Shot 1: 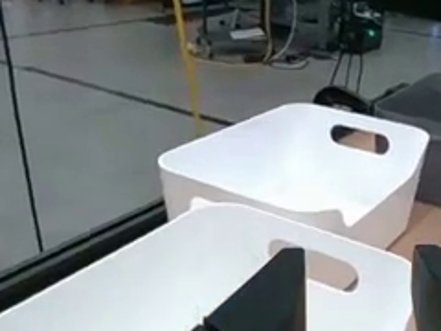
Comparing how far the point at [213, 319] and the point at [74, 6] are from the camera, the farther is the point at [74, 6].
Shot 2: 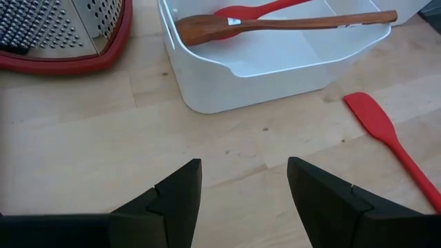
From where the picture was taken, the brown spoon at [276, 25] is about 0.22 m away.
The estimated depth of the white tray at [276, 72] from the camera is 0.18 m.
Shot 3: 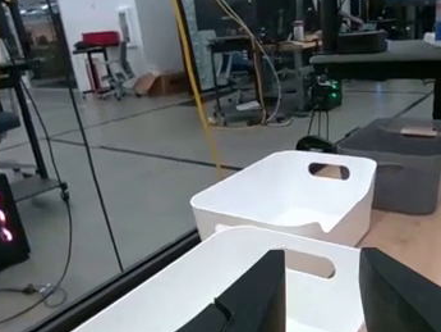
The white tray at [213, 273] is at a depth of 0.33 m.
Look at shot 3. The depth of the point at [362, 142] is 0.65 m.
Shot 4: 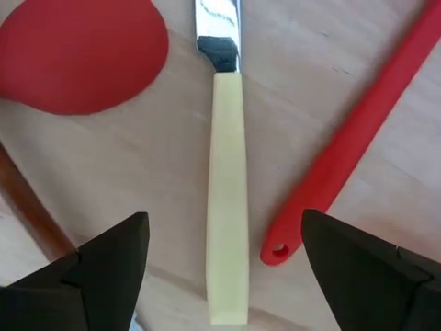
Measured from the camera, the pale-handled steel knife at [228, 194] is 0.12 m away.
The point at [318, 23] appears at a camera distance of 0.11 m.
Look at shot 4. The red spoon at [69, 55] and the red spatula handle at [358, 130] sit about 0.12 m from each other.
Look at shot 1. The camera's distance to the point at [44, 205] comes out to 2.44 m.
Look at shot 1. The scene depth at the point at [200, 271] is 0.35 m.
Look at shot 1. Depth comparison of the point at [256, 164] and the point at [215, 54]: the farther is the point at [215, 54].
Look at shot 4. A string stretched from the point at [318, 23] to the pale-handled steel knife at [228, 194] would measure 0.07 m.
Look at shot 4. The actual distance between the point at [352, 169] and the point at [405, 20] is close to 0.06 m.
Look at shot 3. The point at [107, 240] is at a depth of 2.48 m.
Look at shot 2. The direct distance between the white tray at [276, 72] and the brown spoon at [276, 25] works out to 0.07 m.
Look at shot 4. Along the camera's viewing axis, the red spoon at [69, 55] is 0.10 m out.
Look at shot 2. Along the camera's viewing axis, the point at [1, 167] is 0.17 m out.
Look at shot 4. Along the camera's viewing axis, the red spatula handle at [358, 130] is 0.12 m out.
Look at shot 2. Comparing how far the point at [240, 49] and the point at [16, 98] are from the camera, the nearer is the point at [16, 98].
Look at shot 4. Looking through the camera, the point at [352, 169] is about 0.13 m away.
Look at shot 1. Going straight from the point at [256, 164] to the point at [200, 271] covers 0.18 m.
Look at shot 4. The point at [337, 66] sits 0.12 m from the camera.
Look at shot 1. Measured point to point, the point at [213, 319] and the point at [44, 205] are 2.46 m apart.
